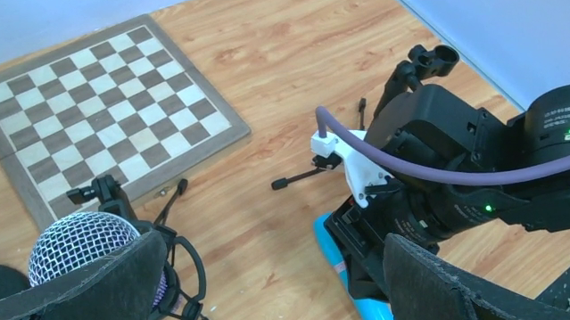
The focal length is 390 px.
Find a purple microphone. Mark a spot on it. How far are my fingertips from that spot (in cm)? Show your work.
Where the fingertips would meet: pixel (271, 242), depth ~ 14.9 cm
Purple microphone: pixel (82, 242), depth ~ 16.8 cm
Ahead = object depth - fingertip depth = 16.8 - 14.9 = 1.9 cm
Right of the fingertips ~ -8.3 cm
Down from the fingertips ~ 0.3 cm
Distance = sqrt(ahead**2 + right**2 + down**2) = sqrt(1.9**2 + (-8.3)**2 + 0.3**2) = 8.5 cm
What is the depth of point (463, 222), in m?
0.299
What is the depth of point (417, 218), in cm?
32.1
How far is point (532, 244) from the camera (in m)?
0.523
